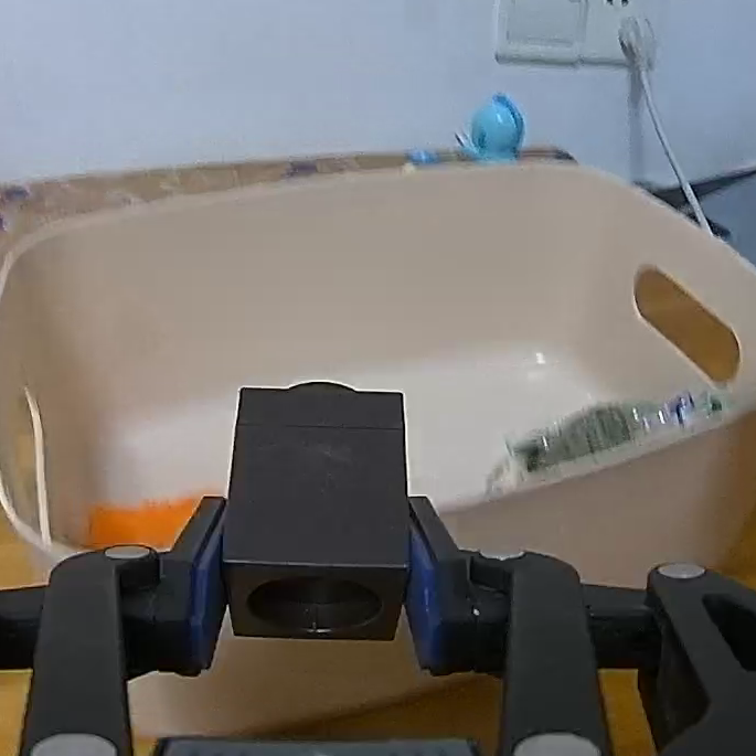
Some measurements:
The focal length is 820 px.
Does the black block measure wider than 70 mm across?
no
What length does the black block have?
~46 mm
depth from camera for the black block
~132 mm
Say the depth of the tub.
~261 mm
